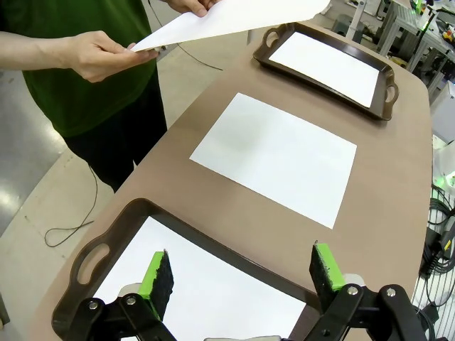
physical length of the white paper sheet located at 272,152: 29.5 centimeters
distance the white paper sheet located at 272,152 to the tray located at 379,110: 34.4 centimeters
far object the tray located at 379,110 vs the white paper sheet located at 272,152: the tray
